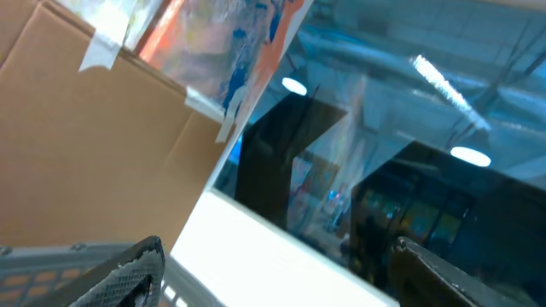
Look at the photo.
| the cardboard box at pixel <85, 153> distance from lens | 20.7 in |
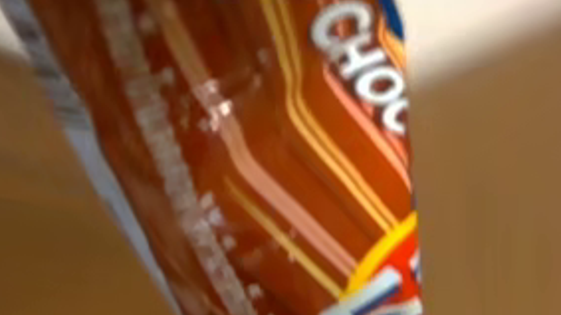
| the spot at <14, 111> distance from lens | 19.5 in |
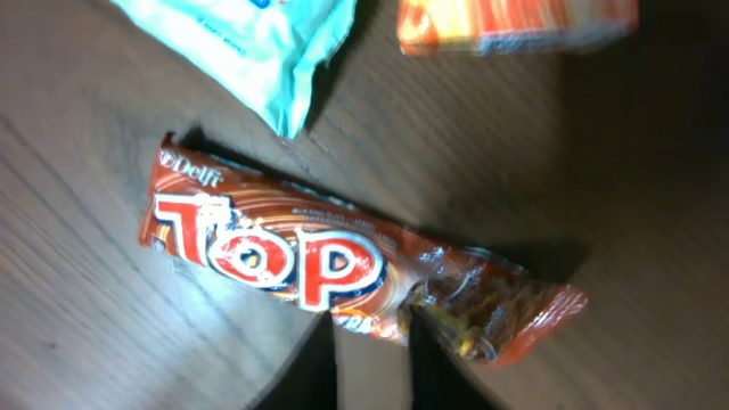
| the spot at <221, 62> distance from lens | 5.1 in |
